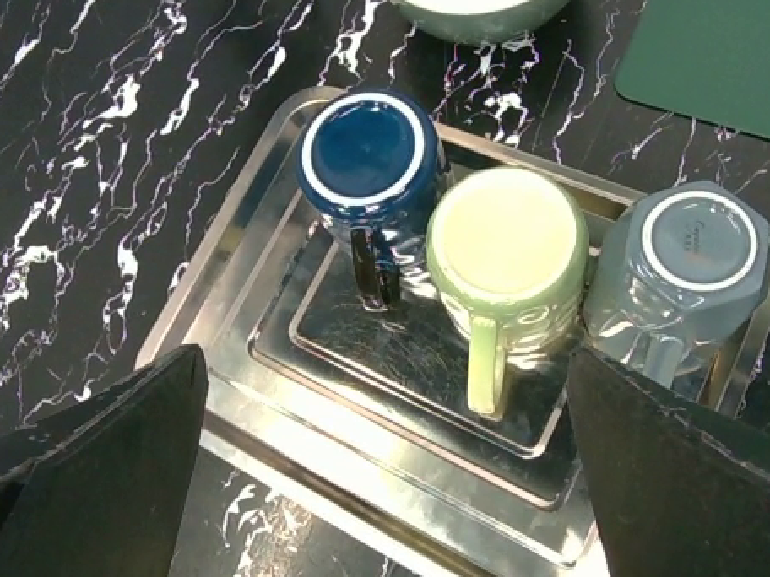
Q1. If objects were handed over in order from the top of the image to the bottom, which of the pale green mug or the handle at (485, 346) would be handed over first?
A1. the pale green mug

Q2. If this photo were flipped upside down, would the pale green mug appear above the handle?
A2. no

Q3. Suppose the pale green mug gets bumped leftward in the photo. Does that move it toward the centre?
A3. yes

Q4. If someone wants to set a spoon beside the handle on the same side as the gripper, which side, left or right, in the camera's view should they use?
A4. left

